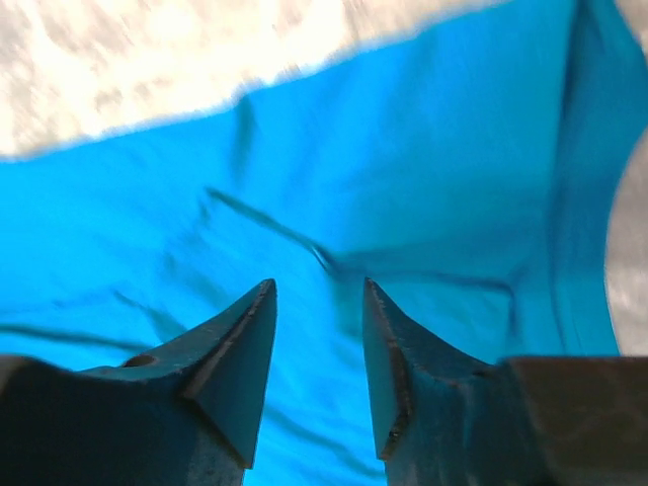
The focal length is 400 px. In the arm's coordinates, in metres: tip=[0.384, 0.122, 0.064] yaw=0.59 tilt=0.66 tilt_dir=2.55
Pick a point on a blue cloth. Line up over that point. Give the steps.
Blue cloth: at (443, 166)
Where the gripper would land: (350, 252)
Offset right in the image ≈ 0.041 m
Offset up in the image ≈ 0.042 m
Image right, in the arm's axes = (cos(yaw), sin(yaw)) = (cos(0.59), sin(0.59)) = (0.831, 0.556)
Image up, in the arm's axes = (-sin(yaw), cos(yaw)) = (-0.556, 0.831)
Move = offset right × image right + offset up × image up = 0.041 × (0.831, 0.556) + 0.042 × (-0.556, 0.831) = (0.011, 0.058) m
Target = tip + move = (0.384, 0.122) + (0.011, 0.058) = (0.395, 0.180) m
Length of the move = √(0.011² + 0.058²) = 0.059 m
Lined up before moving (within 0.02 m)? 0.059 ≥ 0.02, so no
